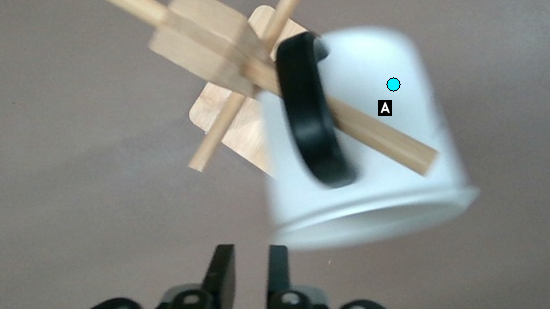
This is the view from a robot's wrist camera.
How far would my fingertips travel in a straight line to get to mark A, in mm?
103 mm

